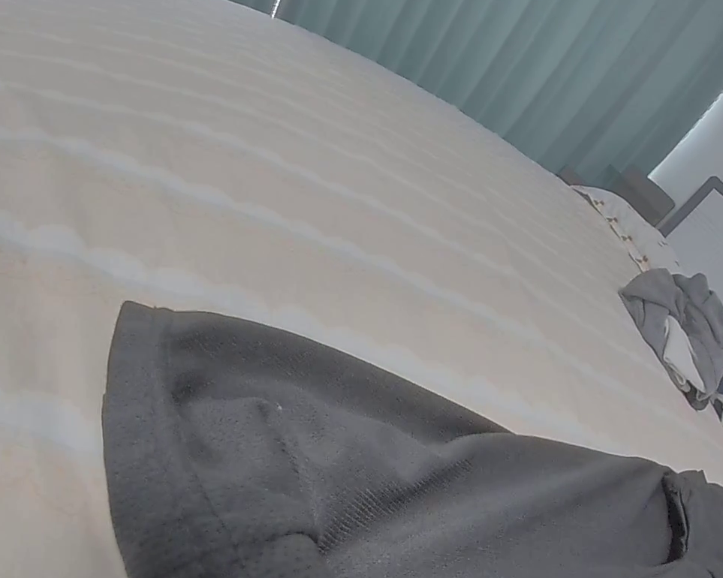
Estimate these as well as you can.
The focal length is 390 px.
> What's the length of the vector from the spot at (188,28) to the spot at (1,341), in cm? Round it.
60 centimetres.
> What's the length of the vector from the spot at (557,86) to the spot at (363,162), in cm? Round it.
157 centimetres.
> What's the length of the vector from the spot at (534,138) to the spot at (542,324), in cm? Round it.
160 centimetres.
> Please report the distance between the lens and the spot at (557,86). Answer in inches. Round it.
60 inches.
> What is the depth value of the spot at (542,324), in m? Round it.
0.34 metres.
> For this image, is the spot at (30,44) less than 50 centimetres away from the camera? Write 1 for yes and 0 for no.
1
